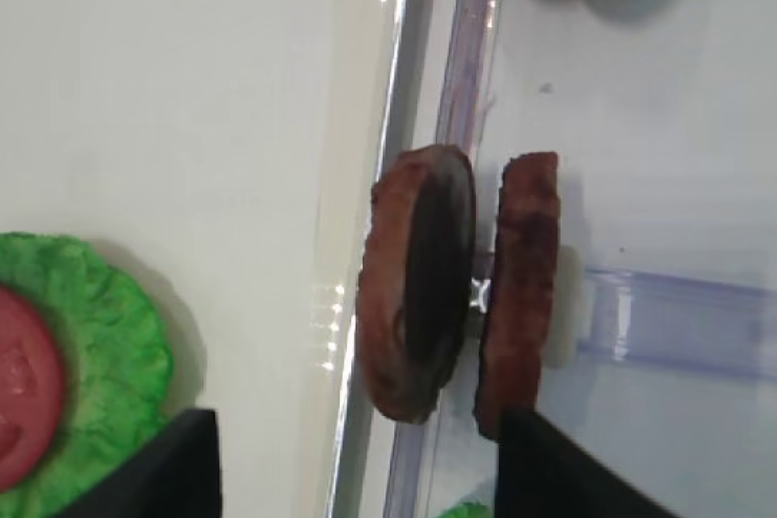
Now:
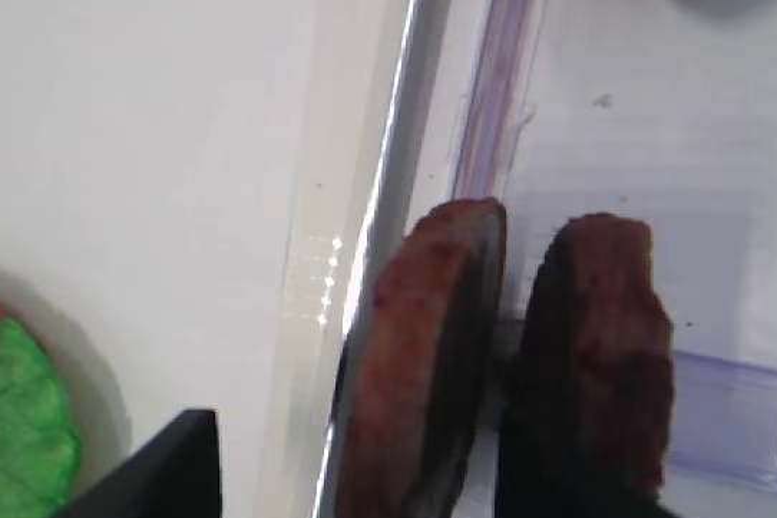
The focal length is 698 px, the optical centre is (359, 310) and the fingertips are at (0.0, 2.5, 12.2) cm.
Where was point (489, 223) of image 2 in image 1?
[453, 163]
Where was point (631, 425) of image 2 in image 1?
[530, 254]
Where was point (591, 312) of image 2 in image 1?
[509, 196]
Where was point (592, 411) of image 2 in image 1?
[508, 251]
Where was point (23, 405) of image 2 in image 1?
[130, 331]
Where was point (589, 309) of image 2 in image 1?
[508, 195]
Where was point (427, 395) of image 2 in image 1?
[405, 252]
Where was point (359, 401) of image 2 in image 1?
[364, 260]
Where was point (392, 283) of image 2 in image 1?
[382, 186]
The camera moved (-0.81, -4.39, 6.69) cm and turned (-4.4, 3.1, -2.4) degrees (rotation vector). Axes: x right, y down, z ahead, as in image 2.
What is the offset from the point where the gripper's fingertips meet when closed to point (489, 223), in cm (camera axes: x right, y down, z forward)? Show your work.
Match in image 1: (453, 163)
Lens distortion: small
Without the rotation = (453, 163) rotated by (4.4, -3.1, 2.4) degrees = (423, 110)
Parallax in y = 110 - 223 = -113 px
Pixels from centre = 110 - 310 = -200 px
Depth = (focal length × move down - pixels from centre × move ahead) / parallax = (698 × (-4.39) - (-200) × 6.69) / (-113) = (-3064.22 - (-1338)) / (-113) = -1726.22 / (-113) = 15.3 cm
Right of the camera = (x - centre x) × depth / focal length = (489 - 359) × 15.3 / 698 = 2.8 cm
Down from the camera = (y - centre y) × depth / focal length = (223 - 310) × 15.3 / 698 = -1.9 cm
From the fingertips = (right, down, depth) - fingertips = (2.8, -1.9, 15.3) - (0.0, 2.5, 12.2) = (2.8, -4.4, 3.1) cm
Would closing now pinch that exact spot? no
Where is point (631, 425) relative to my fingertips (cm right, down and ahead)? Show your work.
Match in image 1: (530, 254)
Lens distortion: small
Without the rotation = (530, 254) rotated by (4.4, -3.1, 2.4) degrees = (495, 207)
Parallax in y = 207 - 425 = -218 px
Pixels from centre = 207 - 310 = -103 px
Depth = (focal length × move down - pixels from centre × move ahead) / parallax = (698 × (-4.39) - (-103) × 6.69) / (-218) = (-3064.22 - (-689.07)) / (-218) = -2375.15 / (-218) = 10.9 cm
Right of the camera = (x - centre x) × depth / focal length = (631 - 359) × 10.9 / 698 = 4.2 cm
Down from the camera = (y - centre y) × depth / focal length = (425 - 310) × 10.9 / 698 = 1.8 cm
From the fingertips = (right, down, depth) - fingertips = (4.2, 1.8, 10.9) - (0.0, 2.5, 12.2) = (4.2, -0.7, -1.3) cm
Would closing now pinch that exact spot? maybe
